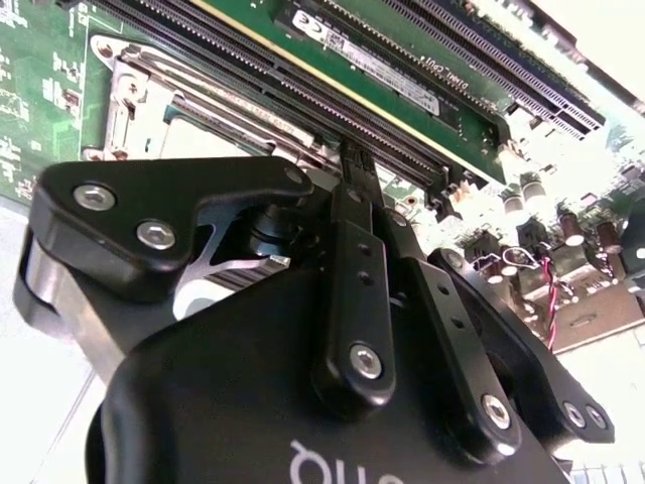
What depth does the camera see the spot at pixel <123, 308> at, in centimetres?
7.3

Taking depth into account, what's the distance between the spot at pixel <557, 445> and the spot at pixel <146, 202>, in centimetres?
10.2

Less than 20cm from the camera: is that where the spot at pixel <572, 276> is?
Yes.

